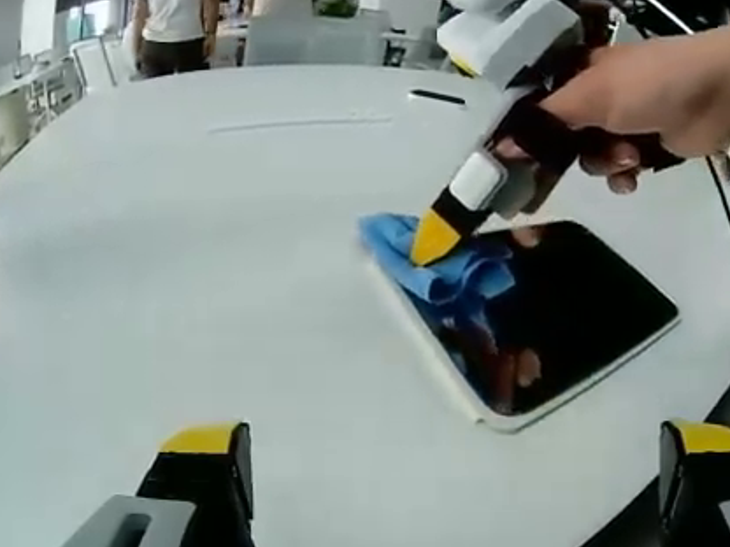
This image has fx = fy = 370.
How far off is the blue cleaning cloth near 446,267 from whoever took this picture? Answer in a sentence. The distance between the lens and the blue cleaning cloth near 446,267 is 9.6 inches.
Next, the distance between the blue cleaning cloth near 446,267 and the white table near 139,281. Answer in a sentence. distance from the blue cleaning cloth near 446,267 to the white table near 139,281 is roughly 9.6 inches
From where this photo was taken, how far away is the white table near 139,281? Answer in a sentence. The z-distance from the camera to the white table near 139,281 is 10.4 inches.
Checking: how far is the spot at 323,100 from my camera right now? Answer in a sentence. The estimated depth of the spot at 323,100 from the camera is 27.5 inches.
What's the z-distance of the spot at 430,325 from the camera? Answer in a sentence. The picture puts the spot at 430,325 at a depth of 9.5 inches.
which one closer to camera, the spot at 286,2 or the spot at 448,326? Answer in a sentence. Between the spot at 448,326 and the spot at 286,2, the nearer to the camera turns out to be the spot at 448,326.
